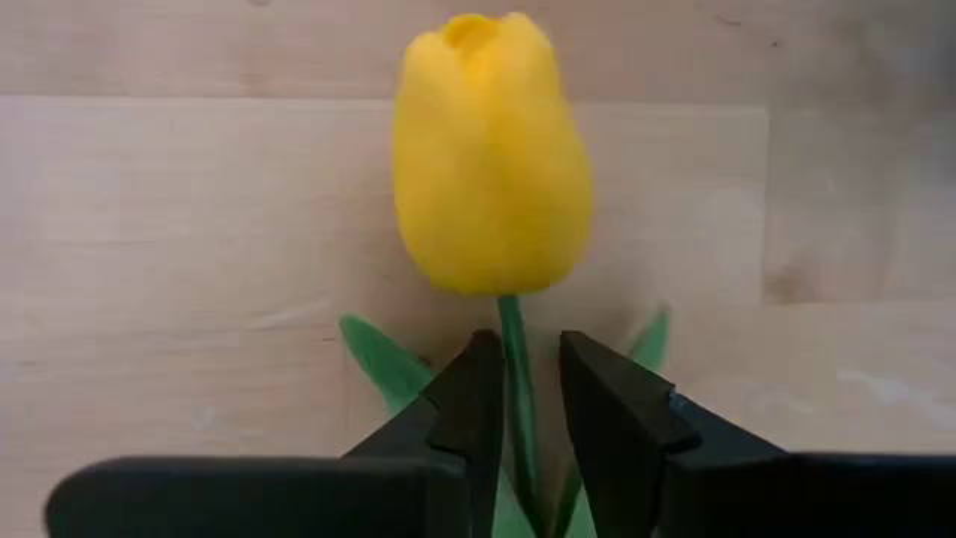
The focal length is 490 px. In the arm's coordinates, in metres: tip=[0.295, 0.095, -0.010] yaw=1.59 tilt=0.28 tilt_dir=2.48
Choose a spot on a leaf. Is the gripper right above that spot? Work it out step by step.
Leaf: at (386, 359)
Spot straight below the gripper: (526, 358)
Error right in the image: about -0.031 m
Error up in the image: about 0.002 m
Image right, in the arm's axes = (cos(yaw), sin(yaw)) = (cos(1.59), sin(1.59)) = (-0.019, 1.000)
Image up, in the arm's axes = (-sin(yaw), cos(yaw)) = (-1.000, -0.019)
Move = error right * image right + error up * image up = -0.031 * (-0.019, 1.000) + 0.002 * (-1.000, -0.019) = (-0.001, -0.031) m
New position = tip + move = (0.295, 0.095) + (-0.001, -0.031) = (0.294, 0.064) m
Distance to move = sqrt((-0.001)^2 + (-0.031)^2) = 0.031 m
Lined up (within 0.02 m)? 0.031 >= 0.02, so no
